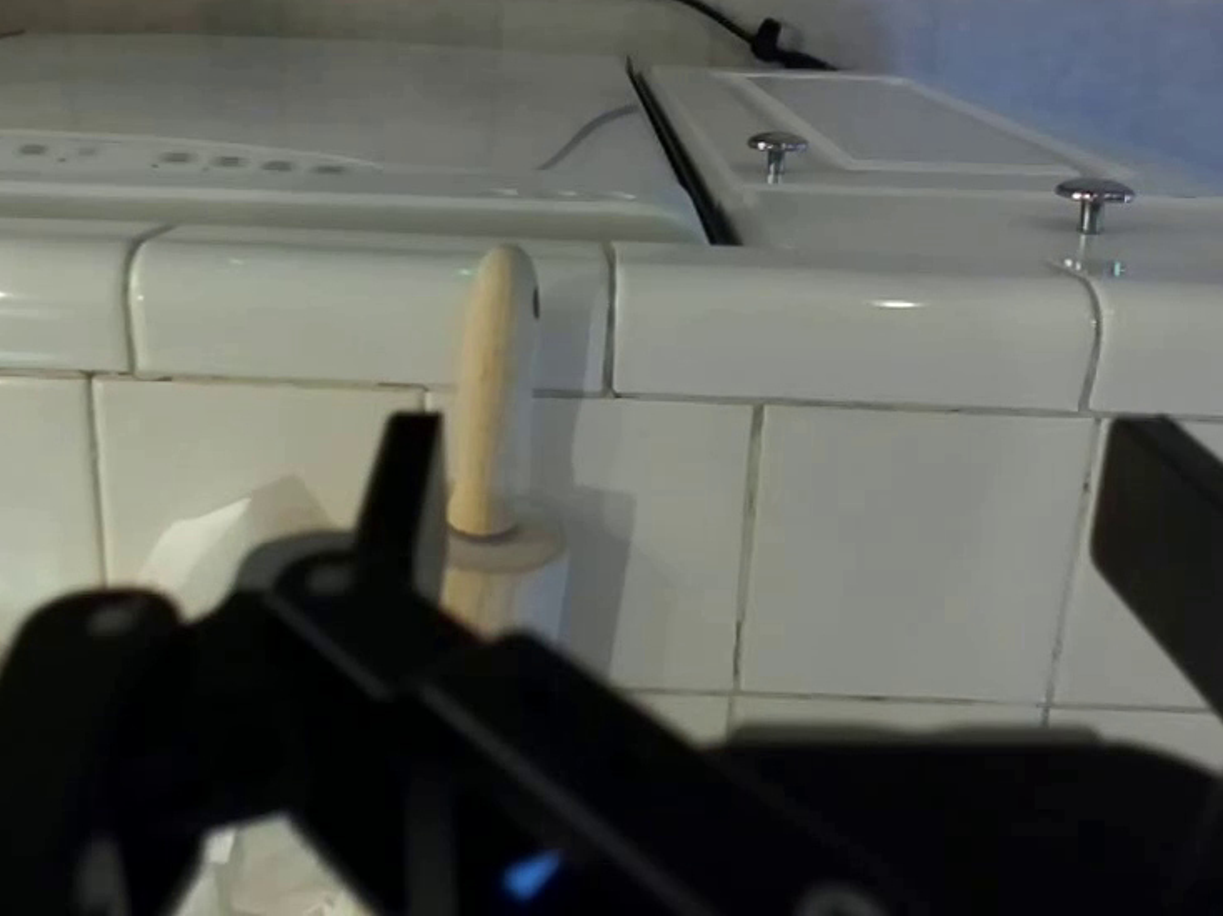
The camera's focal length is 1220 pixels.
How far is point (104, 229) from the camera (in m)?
0.412
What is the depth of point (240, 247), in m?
0.402
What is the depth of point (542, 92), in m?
0.917
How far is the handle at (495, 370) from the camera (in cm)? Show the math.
Actual span ≈ 9.1 cm
Edges: (485, 535), (503, 246)
Span in the image = sqrt((503 - 485)^2 + (535 - 246)^2) = 290 px
Depth = focal length * actual span / span in the image = 1220 * 9.1 / 290 = 38.3 cm
